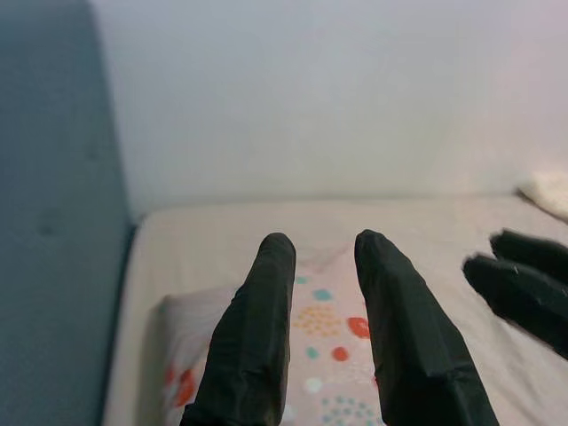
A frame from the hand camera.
The depth of point (360, 69) is 82.7 cm.
The depth of point (245, 319) is 6.7 cm.
The depth of point (255, 215) is 88.6 cm.
The depth of point (451, 105) is 91.0 cm.
The depth of point (379, 116) is 88.7 cm.
The depth of point (174, 303) is 54.5 cm.
